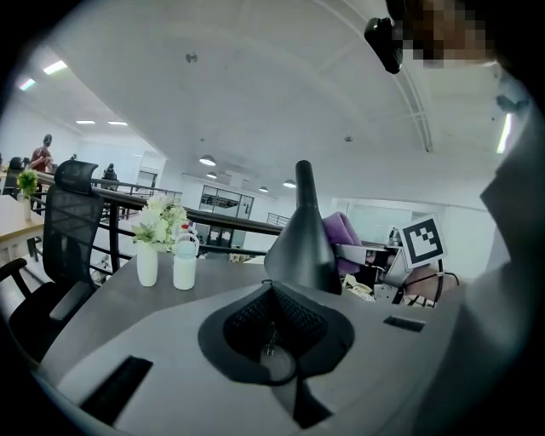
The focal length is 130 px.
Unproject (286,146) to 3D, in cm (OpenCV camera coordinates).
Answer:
(45.8, -235.3, 392.2)

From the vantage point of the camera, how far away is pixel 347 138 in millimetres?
2159

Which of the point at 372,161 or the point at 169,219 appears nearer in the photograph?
the point at 169,219

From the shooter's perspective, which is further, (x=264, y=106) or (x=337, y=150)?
(x=337, y=150)

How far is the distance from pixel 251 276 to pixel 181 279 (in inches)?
14.35

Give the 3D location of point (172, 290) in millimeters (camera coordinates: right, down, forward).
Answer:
(-370, 271, 366)

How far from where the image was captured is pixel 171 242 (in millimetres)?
346

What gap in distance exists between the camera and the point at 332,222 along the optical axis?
9.55 inches

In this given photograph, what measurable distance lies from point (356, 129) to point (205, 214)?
366.1 cm

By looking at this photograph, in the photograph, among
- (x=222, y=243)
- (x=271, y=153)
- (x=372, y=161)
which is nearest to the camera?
(x=372, y=161)

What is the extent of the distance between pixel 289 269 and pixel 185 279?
0.439m

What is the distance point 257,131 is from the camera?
3.424 metres

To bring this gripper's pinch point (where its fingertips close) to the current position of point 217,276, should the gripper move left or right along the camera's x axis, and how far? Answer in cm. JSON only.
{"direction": "left", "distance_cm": 27.7}

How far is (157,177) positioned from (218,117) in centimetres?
313.8

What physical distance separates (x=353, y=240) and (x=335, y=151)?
4248 mm

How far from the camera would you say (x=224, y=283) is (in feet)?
1.744

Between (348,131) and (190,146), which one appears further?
(190,146)

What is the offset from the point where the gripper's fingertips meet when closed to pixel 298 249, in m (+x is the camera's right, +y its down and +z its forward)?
(0.032, -0.003, 0.085)

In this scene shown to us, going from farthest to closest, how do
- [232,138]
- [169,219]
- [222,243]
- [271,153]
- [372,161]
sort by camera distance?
[222,243] → [271,153] → [232,138] → [372,161] → [169,219]

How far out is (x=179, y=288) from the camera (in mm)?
387

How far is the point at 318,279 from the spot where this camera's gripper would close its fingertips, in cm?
9.9

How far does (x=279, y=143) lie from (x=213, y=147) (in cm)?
256.6

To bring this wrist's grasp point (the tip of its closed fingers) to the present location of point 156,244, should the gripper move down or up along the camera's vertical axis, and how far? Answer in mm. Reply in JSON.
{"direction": "down", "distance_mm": 32}

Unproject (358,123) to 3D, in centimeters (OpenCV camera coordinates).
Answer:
(199.2, -219.7, 223.7)

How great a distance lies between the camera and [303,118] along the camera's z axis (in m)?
2.665

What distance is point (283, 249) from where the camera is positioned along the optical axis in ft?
0.669

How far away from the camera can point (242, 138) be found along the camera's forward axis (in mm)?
3811
